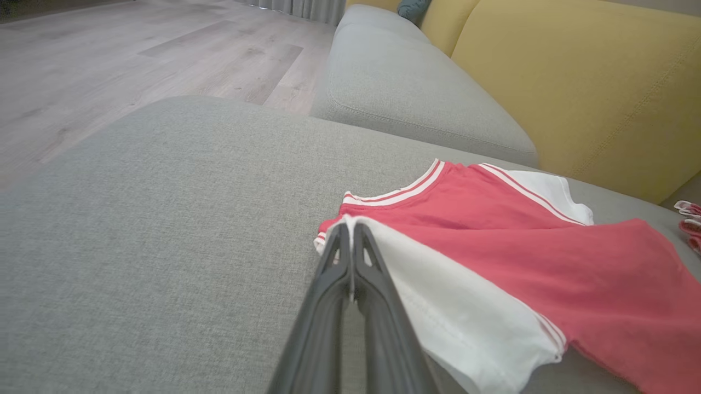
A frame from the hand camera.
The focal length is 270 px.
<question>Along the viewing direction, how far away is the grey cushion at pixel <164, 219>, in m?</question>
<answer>I'd say 0.206 m.</answer>
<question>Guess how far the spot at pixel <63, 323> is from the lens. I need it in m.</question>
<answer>Roughly 0.144 m.</answer>
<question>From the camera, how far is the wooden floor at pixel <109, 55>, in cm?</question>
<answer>Roughly 125.1 cm.</answer>
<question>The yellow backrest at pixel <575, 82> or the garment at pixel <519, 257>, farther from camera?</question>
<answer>Farther: the yellow backrest</answer>
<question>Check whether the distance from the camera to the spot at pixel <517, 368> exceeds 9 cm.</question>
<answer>Yes</answer>
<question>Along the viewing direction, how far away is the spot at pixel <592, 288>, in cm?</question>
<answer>Depth: 20.9 cm.</answer>
